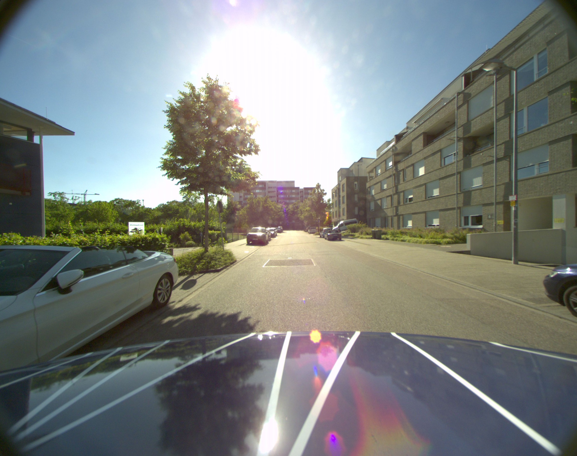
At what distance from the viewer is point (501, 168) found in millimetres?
14248

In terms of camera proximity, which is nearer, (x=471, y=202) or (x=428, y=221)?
(x=471, y=202)

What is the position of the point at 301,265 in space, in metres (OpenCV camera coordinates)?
(0.54, 1.57, 9.13)

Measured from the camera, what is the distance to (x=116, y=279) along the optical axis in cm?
309

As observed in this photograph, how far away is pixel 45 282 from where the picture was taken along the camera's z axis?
2210 mm

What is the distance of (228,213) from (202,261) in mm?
63884

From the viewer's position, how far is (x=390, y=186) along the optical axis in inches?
1183

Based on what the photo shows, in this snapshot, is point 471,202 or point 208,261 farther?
point 471,202

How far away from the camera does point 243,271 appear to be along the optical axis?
8052mm

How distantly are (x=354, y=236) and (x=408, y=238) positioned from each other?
11151 mm

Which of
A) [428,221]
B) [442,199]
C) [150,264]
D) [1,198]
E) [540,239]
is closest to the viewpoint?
[150,264]

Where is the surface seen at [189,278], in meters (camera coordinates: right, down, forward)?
(-3.34, 1.62, 6.79)

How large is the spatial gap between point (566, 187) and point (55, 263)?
64.6 feet

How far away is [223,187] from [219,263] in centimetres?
304

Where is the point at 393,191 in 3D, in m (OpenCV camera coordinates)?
(14.88, -5.56, 28.96)

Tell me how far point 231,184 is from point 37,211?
11792mm

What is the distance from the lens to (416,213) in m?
24.0

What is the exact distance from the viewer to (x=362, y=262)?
9926 mm

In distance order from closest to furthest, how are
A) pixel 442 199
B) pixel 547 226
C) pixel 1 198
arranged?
1. pixel 1 198
2. pixel 547 226
3. pixel 442 199

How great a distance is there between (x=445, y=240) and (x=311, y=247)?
1040 centimetres

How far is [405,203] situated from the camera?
2648 centimetres

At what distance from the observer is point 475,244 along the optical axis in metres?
11.2

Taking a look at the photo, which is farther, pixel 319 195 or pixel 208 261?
pixel 319 195
